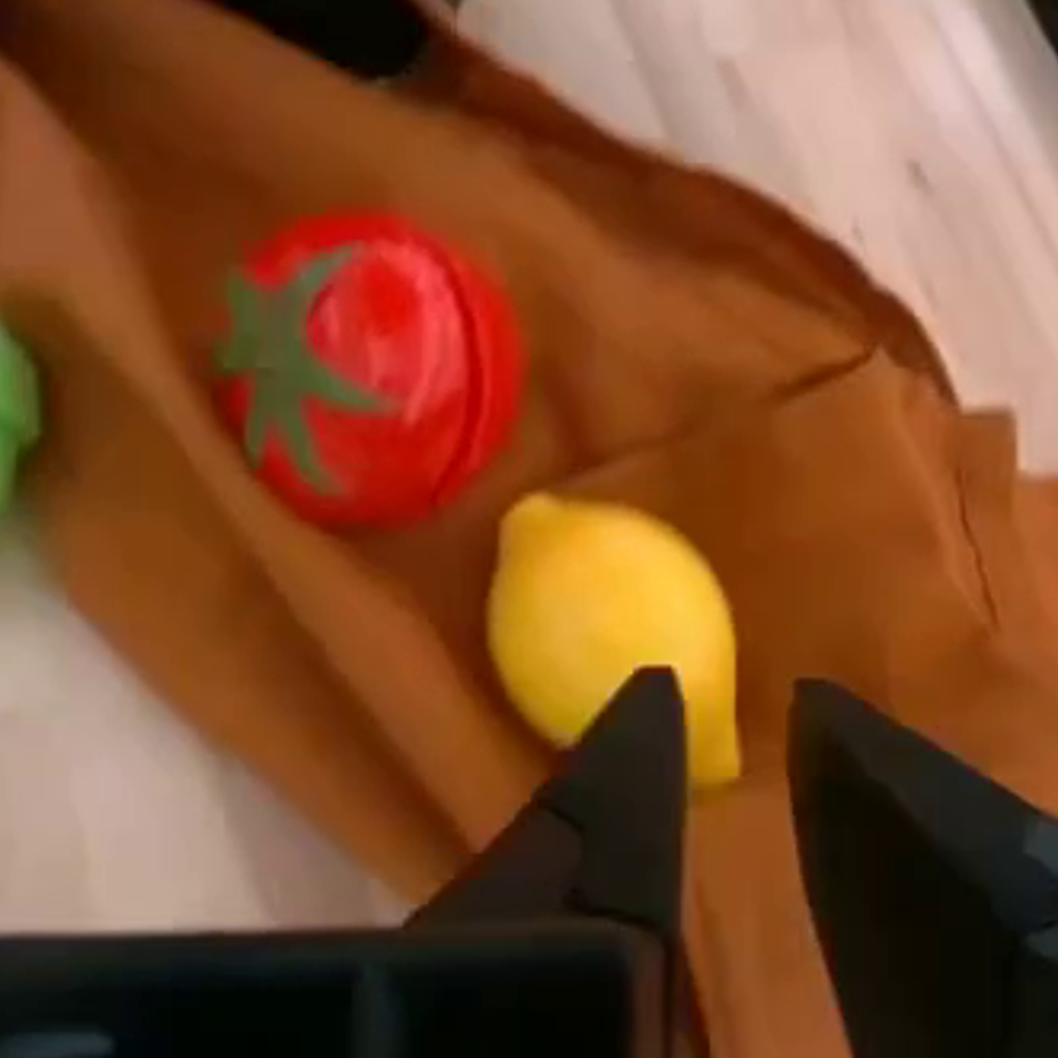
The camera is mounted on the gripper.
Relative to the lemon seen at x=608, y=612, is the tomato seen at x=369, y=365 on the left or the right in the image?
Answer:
left
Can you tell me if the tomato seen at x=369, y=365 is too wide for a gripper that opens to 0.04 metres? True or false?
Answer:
True
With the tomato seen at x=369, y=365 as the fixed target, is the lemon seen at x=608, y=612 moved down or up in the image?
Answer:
up
